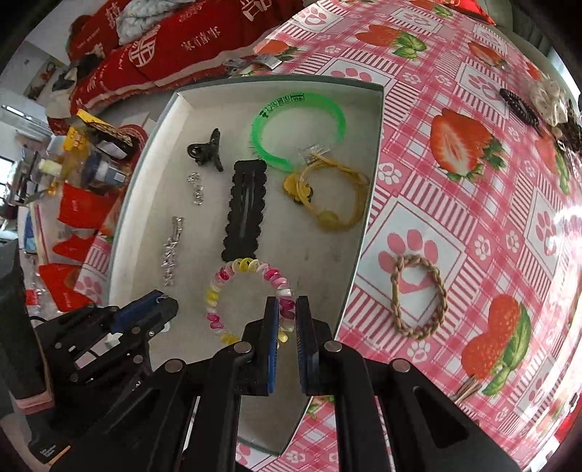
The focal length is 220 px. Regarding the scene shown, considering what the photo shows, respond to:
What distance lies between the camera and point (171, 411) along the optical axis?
0.045 metres

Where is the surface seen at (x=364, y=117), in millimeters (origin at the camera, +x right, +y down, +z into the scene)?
(64, -106, 151)

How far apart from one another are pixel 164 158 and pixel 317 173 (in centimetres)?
16.4

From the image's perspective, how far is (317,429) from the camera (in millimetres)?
141

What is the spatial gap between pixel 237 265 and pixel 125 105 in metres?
1.826

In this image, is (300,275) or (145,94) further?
(145,94)

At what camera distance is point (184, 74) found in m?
0.820

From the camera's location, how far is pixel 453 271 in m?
0.129

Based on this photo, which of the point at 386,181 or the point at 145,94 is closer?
the point at 386,181

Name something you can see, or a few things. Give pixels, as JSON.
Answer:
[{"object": "tray", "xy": [367, 203]}, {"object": "braided tan bracelet", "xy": [418, 297]}, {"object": "white scrunchie", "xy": [549, 99]}, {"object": "dark hair tie", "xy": [518, 106]}]

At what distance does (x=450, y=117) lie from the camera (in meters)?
0.137

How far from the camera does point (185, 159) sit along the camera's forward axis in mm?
196

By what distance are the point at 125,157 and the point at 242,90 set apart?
1.848 feet

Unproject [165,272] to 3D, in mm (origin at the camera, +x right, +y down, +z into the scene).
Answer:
(-110, 23, 185)

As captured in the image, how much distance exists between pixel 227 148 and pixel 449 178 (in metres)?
0.190

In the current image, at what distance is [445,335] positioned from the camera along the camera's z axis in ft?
0.411

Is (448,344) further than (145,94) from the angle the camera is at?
No

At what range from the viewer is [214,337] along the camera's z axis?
0.166 meters
